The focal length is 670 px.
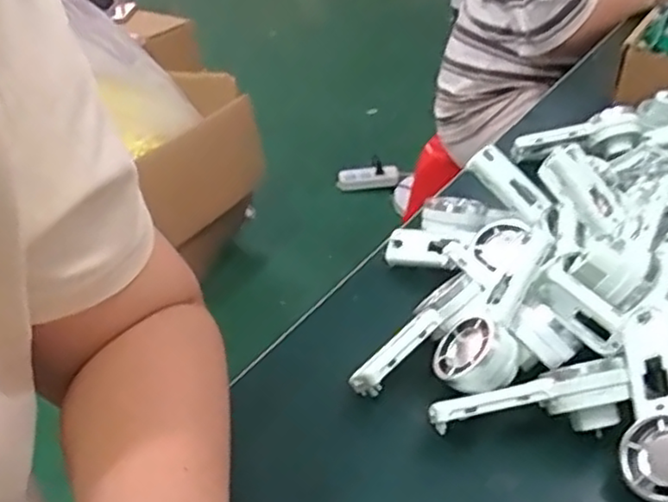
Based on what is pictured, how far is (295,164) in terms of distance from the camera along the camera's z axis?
199.5 cm

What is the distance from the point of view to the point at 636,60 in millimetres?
617

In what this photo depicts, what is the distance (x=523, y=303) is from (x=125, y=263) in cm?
20.6

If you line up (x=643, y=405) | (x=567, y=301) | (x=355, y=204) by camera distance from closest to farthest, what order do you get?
(x=643, y=405) < (x=567, y=301) < (x=355, y=204)

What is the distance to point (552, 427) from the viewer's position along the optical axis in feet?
1.129

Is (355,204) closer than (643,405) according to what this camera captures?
No

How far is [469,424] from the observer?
0.344 metres

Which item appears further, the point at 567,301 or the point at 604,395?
the point at 567,301

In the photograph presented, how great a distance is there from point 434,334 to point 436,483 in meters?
0.090

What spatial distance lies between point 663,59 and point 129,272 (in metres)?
0.500

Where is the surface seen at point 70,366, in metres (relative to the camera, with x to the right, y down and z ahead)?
(-0.124, 0.054, 0.302)

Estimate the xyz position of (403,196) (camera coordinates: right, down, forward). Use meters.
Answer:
(0.178, -0.135, 1.826)

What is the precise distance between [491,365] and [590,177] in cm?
14.7

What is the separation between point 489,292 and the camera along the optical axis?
379 mm

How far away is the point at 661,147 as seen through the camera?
0.538 meters

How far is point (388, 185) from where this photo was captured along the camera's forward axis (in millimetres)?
1853

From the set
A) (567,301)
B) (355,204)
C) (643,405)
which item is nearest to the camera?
(643,405)

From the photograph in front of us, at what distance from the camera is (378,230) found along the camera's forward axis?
178.6 cm

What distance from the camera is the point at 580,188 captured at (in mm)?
429

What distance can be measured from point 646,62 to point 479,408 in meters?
0.411

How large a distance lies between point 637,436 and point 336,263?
51.70 inches

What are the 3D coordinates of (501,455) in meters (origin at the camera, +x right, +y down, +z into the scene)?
(0.082, 0.102, 0.331)

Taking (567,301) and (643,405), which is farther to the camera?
(567,301)
